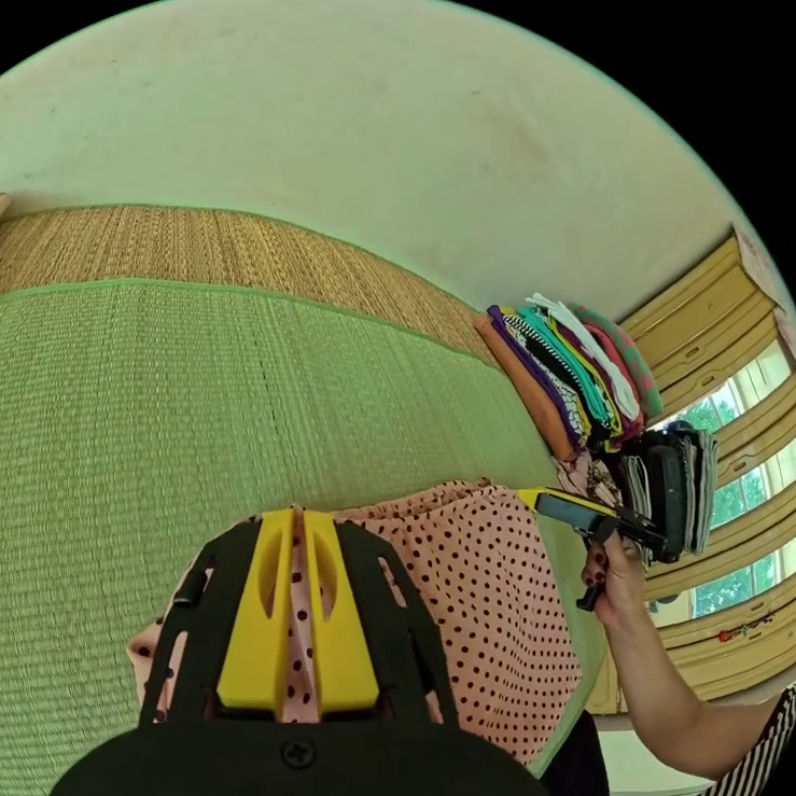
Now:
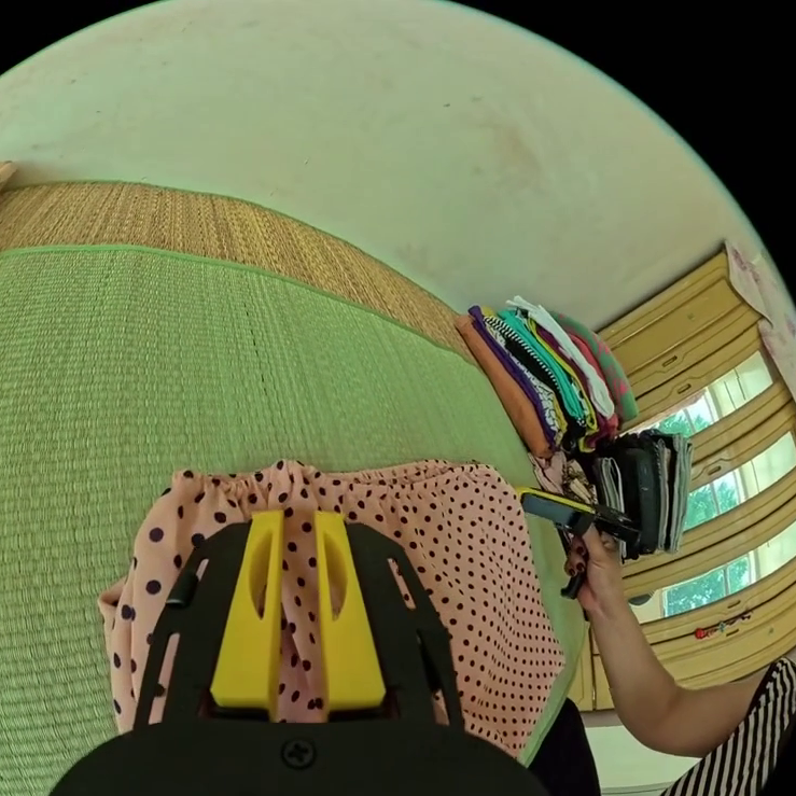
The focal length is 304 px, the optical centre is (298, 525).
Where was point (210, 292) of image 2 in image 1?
[217, 323]
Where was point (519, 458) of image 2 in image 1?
[542, 463]
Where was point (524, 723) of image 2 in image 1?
[535, 741]
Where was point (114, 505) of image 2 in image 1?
[136, 558]
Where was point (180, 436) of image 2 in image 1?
[194, 485]
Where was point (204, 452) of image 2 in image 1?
[217, 500]
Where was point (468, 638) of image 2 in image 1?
[478, 665]
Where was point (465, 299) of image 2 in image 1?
[483, 297]
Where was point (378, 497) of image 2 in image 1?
[390, 531]
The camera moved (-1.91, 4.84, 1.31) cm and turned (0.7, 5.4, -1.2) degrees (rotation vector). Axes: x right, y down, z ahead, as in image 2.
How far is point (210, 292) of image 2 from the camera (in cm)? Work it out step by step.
Match in image 1: (217, 323)
Lens distortion: too large to triangulate
Depth ≈ 36.2 cm
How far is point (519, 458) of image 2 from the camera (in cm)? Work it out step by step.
Match in image 1: (542, 463)
Lens distortion: too large to triangulate
Depth ≈ 80.3 cm
